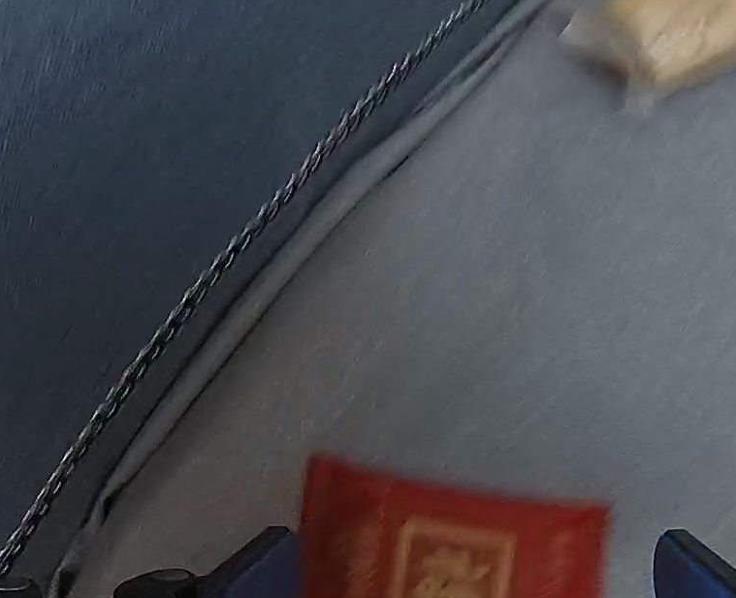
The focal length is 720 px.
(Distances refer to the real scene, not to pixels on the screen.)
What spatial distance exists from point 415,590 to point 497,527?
29 millimetres

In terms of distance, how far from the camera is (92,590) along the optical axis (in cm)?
19.7

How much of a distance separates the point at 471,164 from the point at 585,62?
0.071 meters

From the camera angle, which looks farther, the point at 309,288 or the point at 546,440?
the point at 309,288

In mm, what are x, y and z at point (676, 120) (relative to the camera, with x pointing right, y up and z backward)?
(115, 71, -254)

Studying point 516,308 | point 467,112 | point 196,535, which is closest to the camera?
point 196,535

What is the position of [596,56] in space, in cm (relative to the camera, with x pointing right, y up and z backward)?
(8.8, 9.8, -26.7)

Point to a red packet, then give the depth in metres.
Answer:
(449, 583), 0.186 metres

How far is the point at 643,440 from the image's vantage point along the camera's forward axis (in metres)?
0.202

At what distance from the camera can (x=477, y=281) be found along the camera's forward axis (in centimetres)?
22.8

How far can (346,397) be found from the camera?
0.700ft

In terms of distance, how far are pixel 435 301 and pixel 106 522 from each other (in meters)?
0.124

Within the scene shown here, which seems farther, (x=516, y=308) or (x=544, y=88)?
(x=544, y=88)

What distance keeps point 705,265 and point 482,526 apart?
117 millimetres

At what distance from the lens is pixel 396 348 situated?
219 mm

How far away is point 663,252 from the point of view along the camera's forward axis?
0.229 metres

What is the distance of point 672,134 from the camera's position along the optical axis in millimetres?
251

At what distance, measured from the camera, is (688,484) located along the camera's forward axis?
19.5 cm
